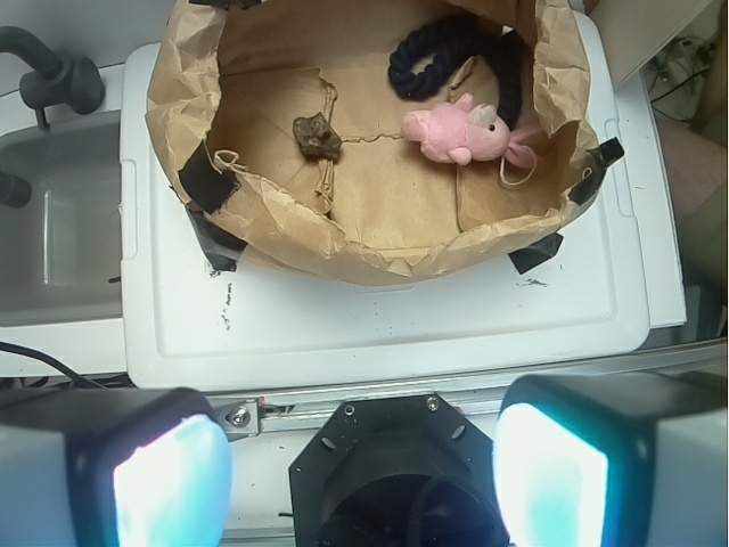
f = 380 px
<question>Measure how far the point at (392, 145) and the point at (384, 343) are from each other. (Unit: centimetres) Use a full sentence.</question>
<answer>The segment joining the point at (392, 145) and the point at (384, 343) has a length of 15.5cm.</answer>
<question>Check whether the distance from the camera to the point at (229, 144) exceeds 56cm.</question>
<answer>no</answer>
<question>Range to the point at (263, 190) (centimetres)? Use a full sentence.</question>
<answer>The distance from the camera to the point at (263, 190) is 16.9cm.</answer>
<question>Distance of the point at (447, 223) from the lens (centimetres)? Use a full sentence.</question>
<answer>In this image, the depth of the point at (447, 223) is roughly 28.9cm.</answer>
